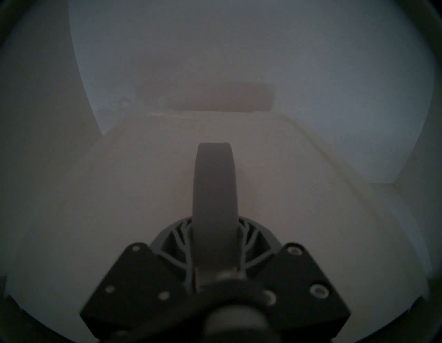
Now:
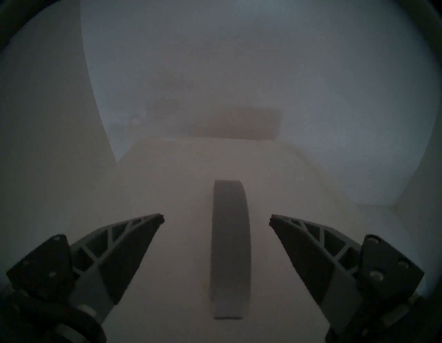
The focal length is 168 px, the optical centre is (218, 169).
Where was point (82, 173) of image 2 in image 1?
[74, 161]
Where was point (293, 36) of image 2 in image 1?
[281, 7]
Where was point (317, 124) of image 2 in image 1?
[312, 97]
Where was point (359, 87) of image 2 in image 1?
[352, 58]
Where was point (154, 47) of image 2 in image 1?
[140, 26]
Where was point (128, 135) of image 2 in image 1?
[118, 120]
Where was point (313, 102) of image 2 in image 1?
[306, 74]
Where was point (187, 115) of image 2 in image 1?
[177, 95]
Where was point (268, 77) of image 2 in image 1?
[258, 50]
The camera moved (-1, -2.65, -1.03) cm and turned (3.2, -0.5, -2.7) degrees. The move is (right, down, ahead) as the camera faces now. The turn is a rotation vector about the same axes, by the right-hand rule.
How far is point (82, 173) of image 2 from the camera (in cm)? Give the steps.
Match in image 1: (74, 161)
Lens distortion: too large to triangulate
Depth ≈ 40.0 cm
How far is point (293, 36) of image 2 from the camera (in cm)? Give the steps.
Match in image 1: (281, 7)
Lens distortion: too large to triangulate
Depth ≈ 27.9 cm
